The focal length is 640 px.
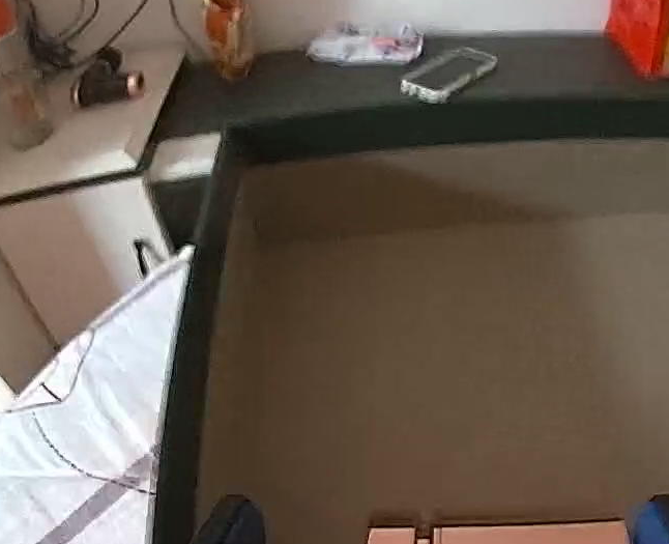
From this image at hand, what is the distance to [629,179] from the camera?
218 millimetres

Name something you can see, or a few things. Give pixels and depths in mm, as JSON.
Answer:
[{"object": "white-covered round table", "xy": [46, 486], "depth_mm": 181}, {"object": "large green-rimmed box", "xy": [563, 123], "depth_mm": 207}, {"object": "dark shelf", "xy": [543, 66], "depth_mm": 991}, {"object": "phone", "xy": [449, 72], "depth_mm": 979}]

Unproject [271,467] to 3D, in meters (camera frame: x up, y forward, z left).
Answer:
(-0.053, 0.169, 0.018)

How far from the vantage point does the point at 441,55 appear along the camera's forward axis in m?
1.03

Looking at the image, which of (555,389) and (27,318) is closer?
(555,389)

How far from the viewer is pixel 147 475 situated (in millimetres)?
180

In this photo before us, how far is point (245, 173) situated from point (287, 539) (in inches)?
4.67

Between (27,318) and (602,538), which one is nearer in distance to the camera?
(602,538)

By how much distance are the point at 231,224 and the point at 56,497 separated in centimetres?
10.1

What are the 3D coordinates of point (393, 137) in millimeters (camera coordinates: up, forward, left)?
(45, 211, -19)

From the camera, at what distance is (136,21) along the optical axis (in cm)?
107.4

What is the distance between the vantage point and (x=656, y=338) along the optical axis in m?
0.19

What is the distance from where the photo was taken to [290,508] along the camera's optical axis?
0.525 feet

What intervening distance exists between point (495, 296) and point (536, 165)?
0.166 feet

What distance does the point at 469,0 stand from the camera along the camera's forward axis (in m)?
1.07

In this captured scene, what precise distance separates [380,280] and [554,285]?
0.06 m

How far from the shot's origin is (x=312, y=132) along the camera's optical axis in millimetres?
209

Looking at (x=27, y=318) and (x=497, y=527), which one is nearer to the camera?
(x=497, y=527)
